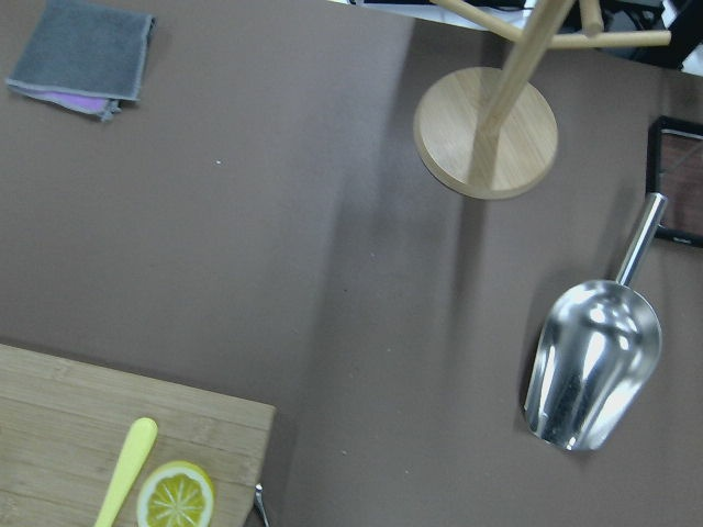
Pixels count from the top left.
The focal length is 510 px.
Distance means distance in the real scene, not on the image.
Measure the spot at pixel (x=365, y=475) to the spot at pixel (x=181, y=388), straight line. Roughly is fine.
17 centimeters
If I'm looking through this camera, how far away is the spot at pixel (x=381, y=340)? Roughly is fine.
47 centimeters.
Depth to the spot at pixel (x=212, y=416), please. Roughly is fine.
Looks like 43 centimeters.
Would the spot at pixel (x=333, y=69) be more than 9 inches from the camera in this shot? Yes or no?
yes
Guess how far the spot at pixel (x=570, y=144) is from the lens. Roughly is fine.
The spot at pixel (x=570, y=144) sits about 53 centimeters away.
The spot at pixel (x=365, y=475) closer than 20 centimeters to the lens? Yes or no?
no
